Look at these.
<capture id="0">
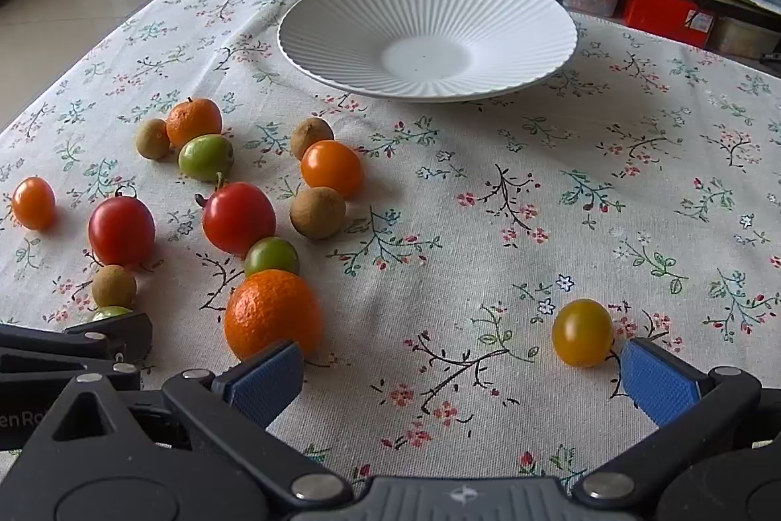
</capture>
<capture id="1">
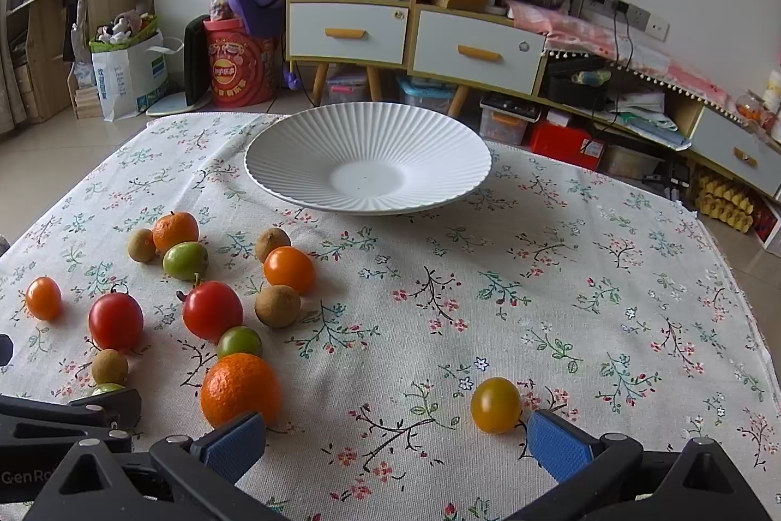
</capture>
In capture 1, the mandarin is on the left.
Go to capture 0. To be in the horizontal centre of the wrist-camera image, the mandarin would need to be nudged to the right.
